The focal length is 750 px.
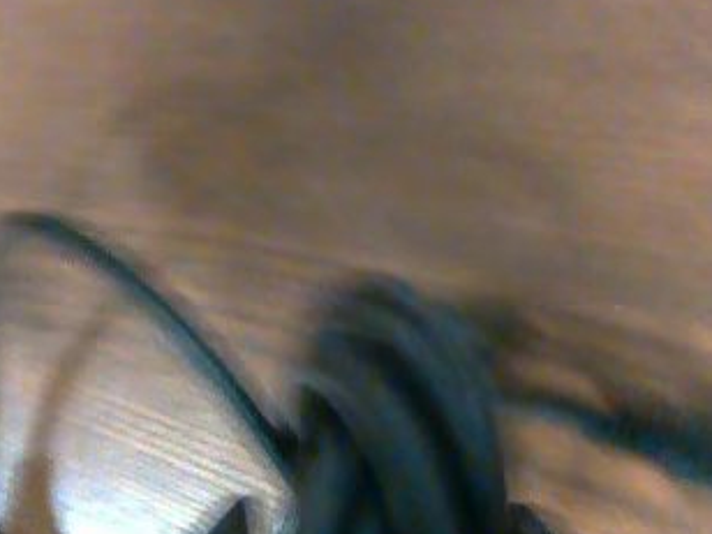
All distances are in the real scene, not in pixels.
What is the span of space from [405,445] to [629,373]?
0.222ft

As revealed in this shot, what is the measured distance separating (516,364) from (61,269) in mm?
133

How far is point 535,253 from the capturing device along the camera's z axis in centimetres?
16.0

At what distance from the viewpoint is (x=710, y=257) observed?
0.14 m

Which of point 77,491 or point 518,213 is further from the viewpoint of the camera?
point 77,491

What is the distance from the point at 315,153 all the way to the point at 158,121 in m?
0.05

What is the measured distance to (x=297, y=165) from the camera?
190mm

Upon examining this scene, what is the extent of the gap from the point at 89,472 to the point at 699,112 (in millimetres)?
171

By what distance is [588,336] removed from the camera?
0.15 meters

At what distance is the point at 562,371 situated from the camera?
6.01 inches

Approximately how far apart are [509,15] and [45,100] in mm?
144

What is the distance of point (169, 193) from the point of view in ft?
0.67

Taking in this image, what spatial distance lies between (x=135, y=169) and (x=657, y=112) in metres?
0.14

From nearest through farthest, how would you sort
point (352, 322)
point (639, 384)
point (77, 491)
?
point (639, 384) < point (352, 322) < point (77, 491)

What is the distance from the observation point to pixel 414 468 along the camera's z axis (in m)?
0.10

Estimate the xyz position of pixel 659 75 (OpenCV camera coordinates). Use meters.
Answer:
(0.065, -0.041, 0.156)

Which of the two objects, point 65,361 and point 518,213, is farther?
point 65,361

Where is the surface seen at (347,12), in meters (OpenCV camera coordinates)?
(-0.002, -0.065, 0.193)

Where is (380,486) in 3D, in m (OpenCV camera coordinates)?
(0.003, 0.028, 0.095)

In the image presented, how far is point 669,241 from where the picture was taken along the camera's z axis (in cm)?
14.9

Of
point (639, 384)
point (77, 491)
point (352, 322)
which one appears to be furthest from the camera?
point (77, 491)

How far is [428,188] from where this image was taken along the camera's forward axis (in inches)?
6.84

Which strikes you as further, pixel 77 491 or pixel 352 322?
pixel 77 491
